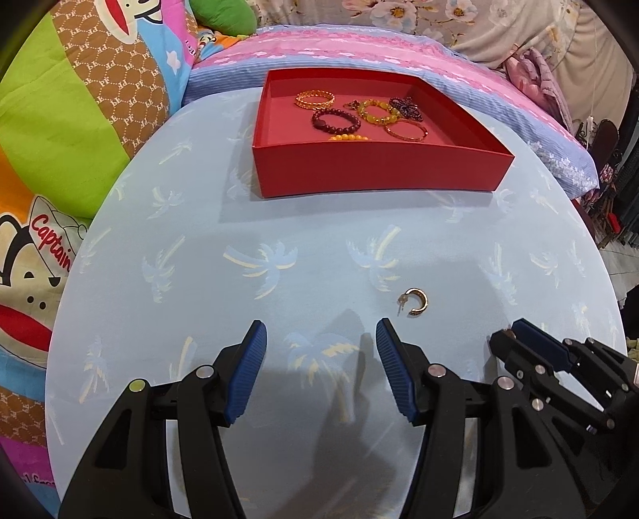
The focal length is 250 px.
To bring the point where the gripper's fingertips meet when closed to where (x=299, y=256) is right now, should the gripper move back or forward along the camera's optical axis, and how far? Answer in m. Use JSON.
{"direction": "forward", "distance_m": 0.033}

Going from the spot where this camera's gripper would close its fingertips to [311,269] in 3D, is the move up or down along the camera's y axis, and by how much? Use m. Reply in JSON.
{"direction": "up", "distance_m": 0.028}

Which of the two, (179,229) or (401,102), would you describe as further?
(401,102)

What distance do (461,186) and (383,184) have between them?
85mm

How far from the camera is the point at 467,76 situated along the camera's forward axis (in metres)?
0.462

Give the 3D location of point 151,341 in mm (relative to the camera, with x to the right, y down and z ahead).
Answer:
(-110, 54, 126)

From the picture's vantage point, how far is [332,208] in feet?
0.613

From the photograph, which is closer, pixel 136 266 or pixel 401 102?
pixel 136 266

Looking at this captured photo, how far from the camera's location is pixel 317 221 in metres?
0.180

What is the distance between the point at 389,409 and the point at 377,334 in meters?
0.046

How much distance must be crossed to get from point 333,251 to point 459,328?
101 mm

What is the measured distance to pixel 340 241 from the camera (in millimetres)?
171

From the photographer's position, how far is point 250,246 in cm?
16.7

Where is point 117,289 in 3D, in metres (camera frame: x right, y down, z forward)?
(-0.159, 0.024, 0.143)

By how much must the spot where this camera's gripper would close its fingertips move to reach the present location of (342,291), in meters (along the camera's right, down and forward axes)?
(0.014, -0.015, 0.021)

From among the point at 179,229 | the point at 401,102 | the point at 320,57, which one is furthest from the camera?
the point at 320,57

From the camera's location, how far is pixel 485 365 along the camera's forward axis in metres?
0.123

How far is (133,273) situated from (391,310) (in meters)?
0.192

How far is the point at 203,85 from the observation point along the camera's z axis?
0.369 metres

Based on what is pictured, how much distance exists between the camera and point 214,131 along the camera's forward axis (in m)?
0.258

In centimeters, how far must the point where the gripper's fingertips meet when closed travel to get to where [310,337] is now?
1.2

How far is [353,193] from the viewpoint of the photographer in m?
0.196

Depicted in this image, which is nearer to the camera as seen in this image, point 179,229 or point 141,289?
point 141,289

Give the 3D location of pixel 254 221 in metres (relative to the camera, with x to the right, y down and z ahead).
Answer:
(-0.049, -0.028, 0.179)

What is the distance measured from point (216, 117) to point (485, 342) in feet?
1.291

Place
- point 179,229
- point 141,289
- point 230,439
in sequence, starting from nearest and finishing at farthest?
point 230,439 < point 141,289 < point 179,229

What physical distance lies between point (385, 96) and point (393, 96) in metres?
0.016
